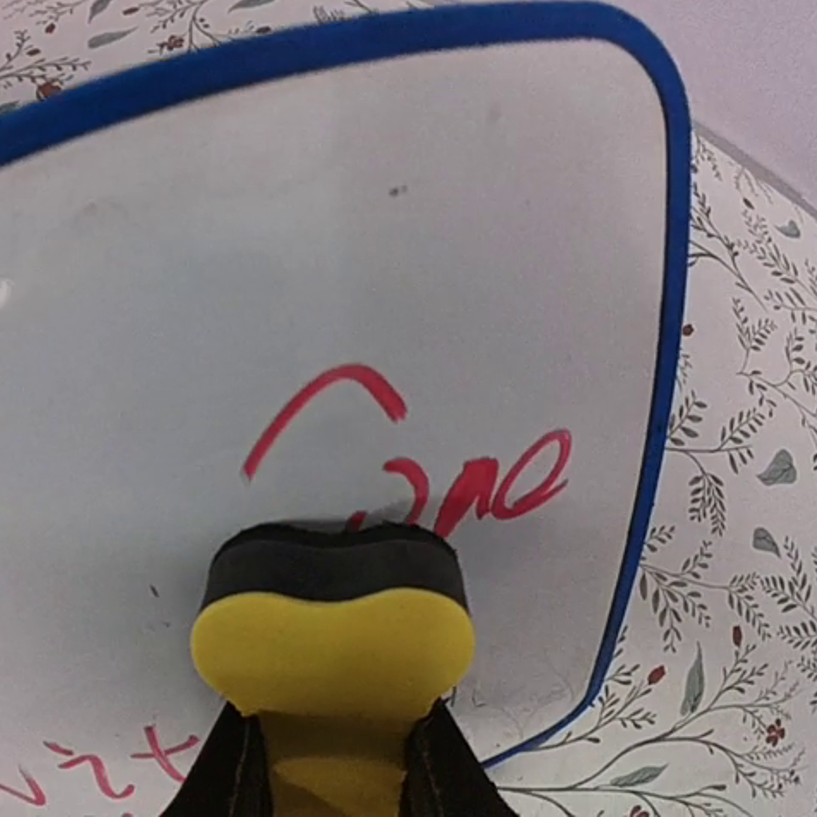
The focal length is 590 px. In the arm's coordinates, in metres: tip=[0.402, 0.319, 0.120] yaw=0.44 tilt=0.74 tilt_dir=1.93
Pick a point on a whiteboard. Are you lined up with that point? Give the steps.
Whiteboard: pixel (115, 332)
Going straight down, the gripper lands at: (335, 702)
Error right in the picture ≈ -0.028 m
Error up in the picture ≈ 0.049 m
Picture right, in the arm's axes = (cos(yaw), sin(yaw)) = (cos(0.44), sin(0.44)) = (0.905, 0.426)
Picture up, in the arm's axes = (-sin(yaw), cos(yaw)) = (-0.426, 0.905)
Move = error right * picture right + error up * picture up = -0.028 * (0.905, 0.426) + 0.049 * (-0.426, 0.905) = (-0.046, 0.032) m
Target = tip + move = (0.402, 0.319) + (-0.046, 0.032) = (0.356, 0.351) m
Length of the move = sqrt((-0.046)^2 + 0.032^2) = 0.056 m
Lined up (within 0.02 m)? 0.056 >= 0.02, so no
